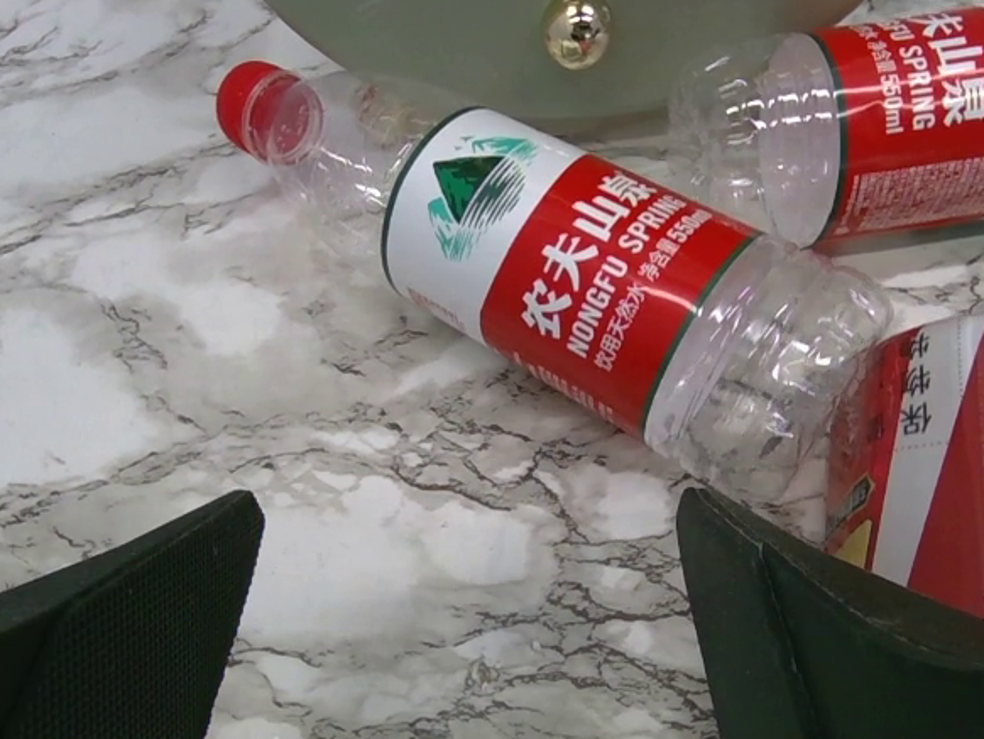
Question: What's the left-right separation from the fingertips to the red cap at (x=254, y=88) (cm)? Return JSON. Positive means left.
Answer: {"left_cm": 7.5}

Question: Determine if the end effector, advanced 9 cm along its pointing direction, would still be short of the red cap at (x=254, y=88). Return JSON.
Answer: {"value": true}

